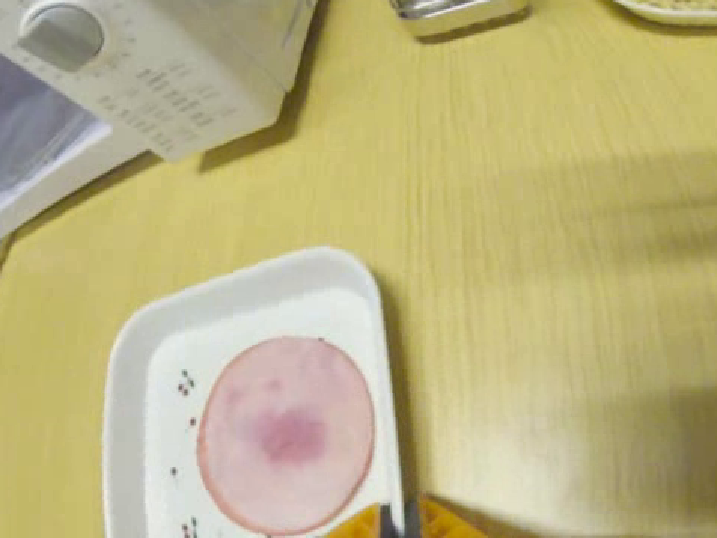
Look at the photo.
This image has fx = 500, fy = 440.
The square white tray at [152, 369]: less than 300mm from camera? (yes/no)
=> yes
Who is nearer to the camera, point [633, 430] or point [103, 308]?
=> point [633, 430]
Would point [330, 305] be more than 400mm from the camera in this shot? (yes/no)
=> no
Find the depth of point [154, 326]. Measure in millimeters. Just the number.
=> 222
